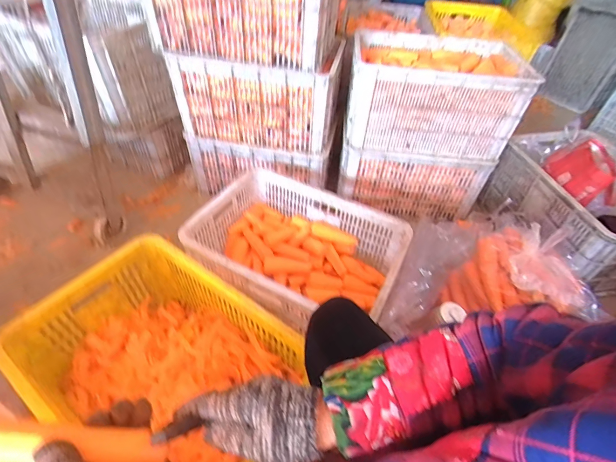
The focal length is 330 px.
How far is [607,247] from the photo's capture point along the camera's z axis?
896 mm

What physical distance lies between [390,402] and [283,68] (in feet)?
2.966

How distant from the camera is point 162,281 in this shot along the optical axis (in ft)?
3.038

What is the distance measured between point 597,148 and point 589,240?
43.7 cm

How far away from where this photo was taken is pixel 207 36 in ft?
3.035

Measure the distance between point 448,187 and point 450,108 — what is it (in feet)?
1.023

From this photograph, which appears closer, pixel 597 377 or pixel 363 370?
pixel 597 377

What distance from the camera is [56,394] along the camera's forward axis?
2.309 feet

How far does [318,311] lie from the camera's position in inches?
22.15

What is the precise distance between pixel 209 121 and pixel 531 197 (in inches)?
43.81

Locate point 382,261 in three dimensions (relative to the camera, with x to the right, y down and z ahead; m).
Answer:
(0.232, 0.093, 1.032)

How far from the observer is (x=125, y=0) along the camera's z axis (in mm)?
1265

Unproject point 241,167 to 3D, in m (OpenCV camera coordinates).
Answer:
(-0.246, -0.234, 1.235)

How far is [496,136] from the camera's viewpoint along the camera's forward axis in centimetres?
104.6

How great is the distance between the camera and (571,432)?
15.8cm

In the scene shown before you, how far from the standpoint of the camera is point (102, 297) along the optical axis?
0.771 meters

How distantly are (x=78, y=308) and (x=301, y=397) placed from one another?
2.172 ft

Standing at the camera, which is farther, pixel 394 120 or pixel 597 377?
pixel 394 120

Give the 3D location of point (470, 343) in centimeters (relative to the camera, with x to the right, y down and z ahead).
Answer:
(15.3, 10.6, 31.2)

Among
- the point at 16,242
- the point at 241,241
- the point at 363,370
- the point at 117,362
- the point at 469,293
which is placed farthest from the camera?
the point at 16,242

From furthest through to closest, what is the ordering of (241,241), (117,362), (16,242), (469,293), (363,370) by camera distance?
(16,242) > (241,241) > (469,293) > (117,362) > (363,370)

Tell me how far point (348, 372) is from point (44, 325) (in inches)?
27.42

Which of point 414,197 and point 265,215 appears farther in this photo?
point 414,197
